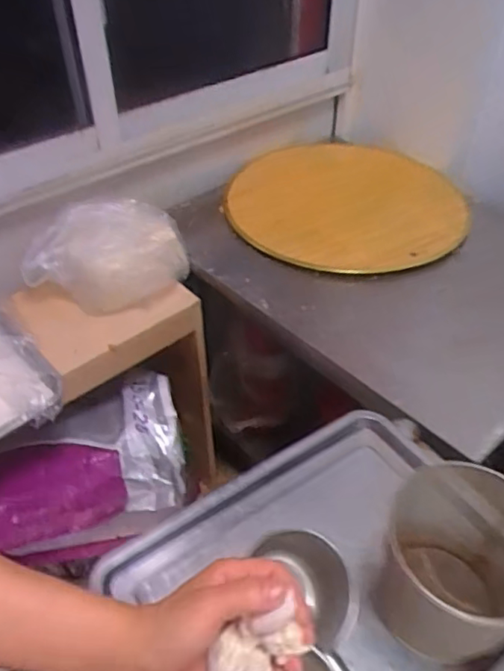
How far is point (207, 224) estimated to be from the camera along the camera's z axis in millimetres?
1265

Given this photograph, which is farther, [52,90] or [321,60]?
[321,60]

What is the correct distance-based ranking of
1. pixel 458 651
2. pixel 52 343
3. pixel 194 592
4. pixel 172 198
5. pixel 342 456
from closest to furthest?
pixel 194 592, pixel 458 651, pixel 342 456, pixel 52 343, pixel 172 198

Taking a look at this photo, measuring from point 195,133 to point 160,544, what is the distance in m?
0.848

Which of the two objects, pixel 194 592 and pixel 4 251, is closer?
pixel 194 592

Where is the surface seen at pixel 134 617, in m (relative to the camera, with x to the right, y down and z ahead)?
(-0.082, 0.198, 0.408)

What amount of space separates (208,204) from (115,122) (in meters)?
0.268

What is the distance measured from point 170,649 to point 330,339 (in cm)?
69.9

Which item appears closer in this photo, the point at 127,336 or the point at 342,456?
the point at 342,456

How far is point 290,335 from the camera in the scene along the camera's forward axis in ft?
3.290

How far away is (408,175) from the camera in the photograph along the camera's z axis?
4.613 ft

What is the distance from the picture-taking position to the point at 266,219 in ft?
4.171

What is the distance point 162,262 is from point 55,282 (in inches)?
7.61

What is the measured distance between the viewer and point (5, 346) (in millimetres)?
973

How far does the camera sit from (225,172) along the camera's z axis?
4.143 ft

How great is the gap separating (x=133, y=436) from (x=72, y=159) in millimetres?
528

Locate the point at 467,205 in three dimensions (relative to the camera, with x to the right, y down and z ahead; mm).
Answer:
(443, -267, 1193)

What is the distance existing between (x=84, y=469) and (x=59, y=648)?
1.987 feet

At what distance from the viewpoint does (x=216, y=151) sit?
1.245 metres

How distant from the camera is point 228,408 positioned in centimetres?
141.1

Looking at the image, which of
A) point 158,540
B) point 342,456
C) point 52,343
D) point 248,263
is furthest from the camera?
point 248,263

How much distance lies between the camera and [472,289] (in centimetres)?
100.2

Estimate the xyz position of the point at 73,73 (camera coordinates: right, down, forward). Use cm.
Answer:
(-31.2, -45.9, 102.1)
